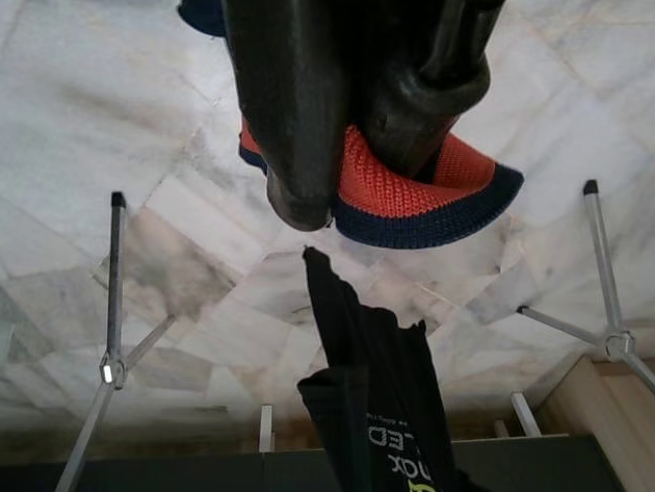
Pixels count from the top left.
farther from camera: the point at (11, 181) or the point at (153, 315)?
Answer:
The more distant is the point at (153, 315).
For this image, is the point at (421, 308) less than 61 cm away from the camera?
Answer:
no
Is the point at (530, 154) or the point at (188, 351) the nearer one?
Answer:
It looks like the point at (530, 154) is nearer.
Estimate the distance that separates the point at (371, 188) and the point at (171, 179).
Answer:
Approximately 89.7 cm.
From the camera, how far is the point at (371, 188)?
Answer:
Approximately 6.5 cm.
